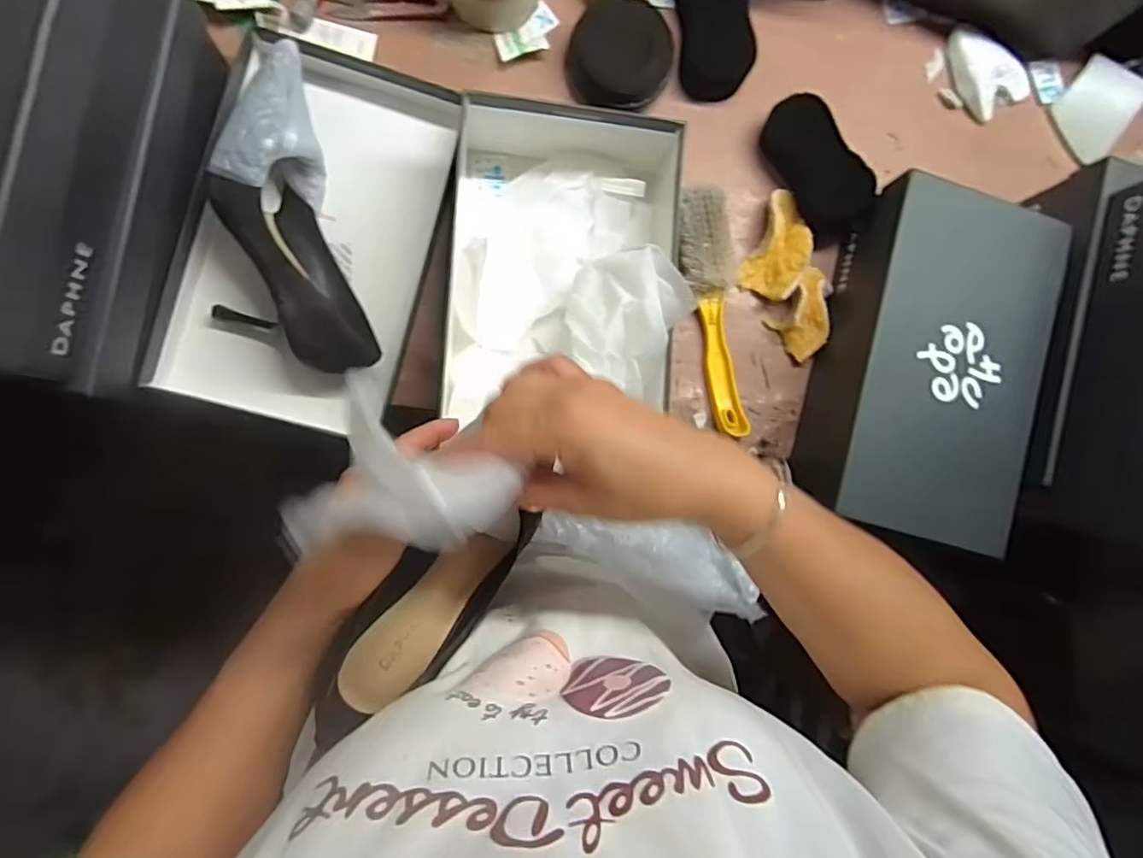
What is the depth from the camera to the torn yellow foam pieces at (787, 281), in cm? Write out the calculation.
Opposite edges: (776, 189), (803, 363)
True size across the line of sight ~ 16.6 cm
Size in pixels = sqrt((803 - 776)**2 + (363 - 189)**2) = 176 px
Focal length ~ 620 px
Depth = focal length * true size / size in pixels = 620 * 16.6 / 176 = 58.5 cm
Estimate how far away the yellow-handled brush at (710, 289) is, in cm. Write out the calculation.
Opposite edges: (701, 185), (721, 433)
True size across the line of sight ~ 22.9 cm
Size in pixels = sqrt((721 - 701)**2 + (433 - 185)**2) = 249 px
Depth = focal length * true size / size in pixels = 620 * 22.9 / 249 = 57.0 cm
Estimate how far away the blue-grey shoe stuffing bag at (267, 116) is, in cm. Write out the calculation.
Opposite edges: (278, 38), (277, 200)
True size across the line of sight ~ 12.8 cm
Size in pixels = sqrt((278 - 277)**2 + (200 - 38)**2) = 162 px
Depth = focal length * true size / size in pixels = 620 * 12.8 / 162 = 49.0 cm
